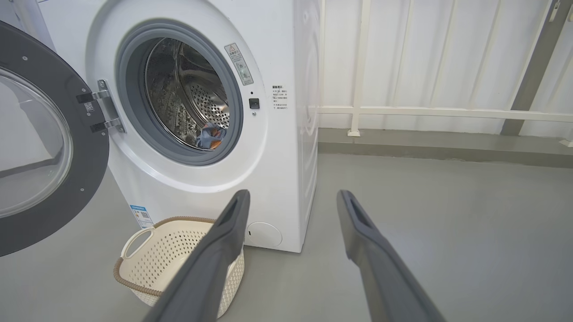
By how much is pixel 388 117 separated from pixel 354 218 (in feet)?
4.368

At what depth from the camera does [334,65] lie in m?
1.122

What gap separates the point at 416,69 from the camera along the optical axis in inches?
41.67

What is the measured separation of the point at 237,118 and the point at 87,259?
68.6 cm

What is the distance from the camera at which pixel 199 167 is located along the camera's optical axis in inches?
22.69

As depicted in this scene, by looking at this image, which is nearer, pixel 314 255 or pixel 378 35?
pixel 314 255

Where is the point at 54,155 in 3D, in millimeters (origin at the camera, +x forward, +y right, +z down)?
(436, -474, -9)

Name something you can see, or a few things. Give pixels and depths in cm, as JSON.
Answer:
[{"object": "low grey curb", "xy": [447, 147], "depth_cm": 109.4}, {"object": "white railing", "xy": [447, 112], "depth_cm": 107.8}]

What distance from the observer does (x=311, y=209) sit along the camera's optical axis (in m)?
0.821

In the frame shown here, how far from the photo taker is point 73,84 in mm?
453

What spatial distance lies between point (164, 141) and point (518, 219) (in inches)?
45.03

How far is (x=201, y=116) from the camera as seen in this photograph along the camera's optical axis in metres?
0.838

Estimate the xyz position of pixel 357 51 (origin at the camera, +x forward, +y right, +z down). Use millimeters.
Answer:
(1054, 351, -524)

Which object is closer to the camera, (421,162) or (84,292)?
(84,292)

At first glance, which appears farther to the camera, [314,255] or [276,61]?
[314,255]

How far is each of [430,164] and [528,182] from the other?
0.381 m

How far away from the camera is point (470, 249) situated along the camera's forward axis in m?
0.621

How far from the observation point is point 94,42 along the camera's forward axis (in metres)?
0.456
